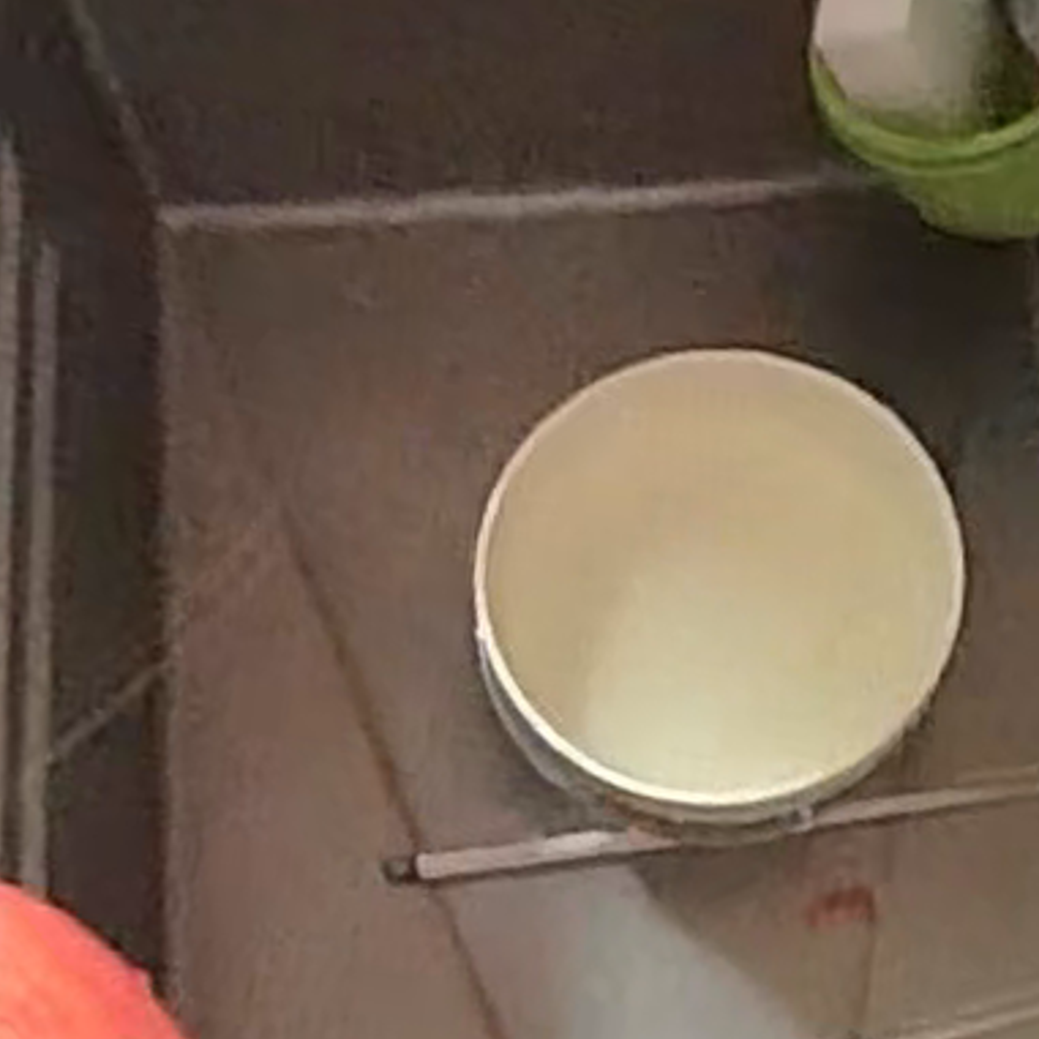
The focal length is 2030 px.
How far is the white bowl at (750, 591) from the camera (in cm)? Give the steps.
Edges: (470, 591), (968, 591)
Actual size: about 16.3 cm
Size in pixels = 968 - 470 = 498 px
Distance = focal length * actual size / size in pixels = 2030 * 16.3 / 498 = 66.4 cm
